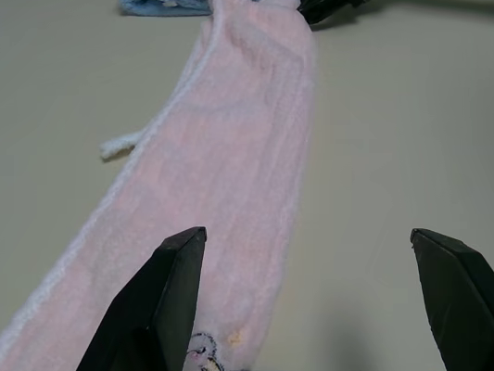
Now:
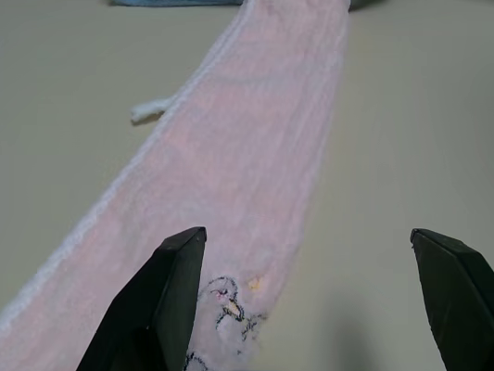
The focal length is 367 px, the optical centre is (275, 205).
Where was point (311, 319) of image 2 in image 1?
[313, 291]
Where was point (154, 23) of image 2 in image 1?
[164, 31]
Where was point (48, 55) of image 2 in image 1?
[65, 60]
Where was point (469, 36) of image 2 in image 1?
[459, 42]
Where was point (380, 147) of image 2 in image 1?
[376, 142]
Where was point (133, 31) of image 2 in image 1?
[145, 39]
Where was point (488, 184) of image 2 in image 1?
[476, 173]
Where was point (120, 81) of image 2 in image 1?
[133, 83]
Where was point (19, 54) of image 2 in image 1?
[39, 59]
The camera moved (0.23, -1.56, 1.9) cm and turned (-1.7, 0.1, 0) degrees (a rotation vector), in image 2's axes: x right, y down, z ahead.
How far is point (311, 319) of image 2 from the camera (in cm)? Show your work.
Match in image 1: (313, 291)
Lens distortion: small
Corrected for the turn = (313, 291) rotated by (1.7, -0.1, 0) degrees = (312, 280)
Shift in y = 280 - 319 = -39 px
Pixels from centre = 280 - 205 = 75 px
Depth = (focal length * move down - pixels from centre * move ahead) / shift = (367 * (-1.56) - 75 * 1.9) / (-39) = (-572.52 - 142.5) / (-39) = -715.02 / (-39) = 18.3 cm
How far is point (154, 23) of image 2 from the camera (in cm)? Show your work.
Match in image 1: (164, 31)
Lens distortion: small
Corrected for the turn = (164, 31) rotated by (1.7, -0.1, 0) degrees = (162, 17)
Shift in x = 162 - 154 = 8 px, too small to triangulate
Depth ~ 38.5 cm
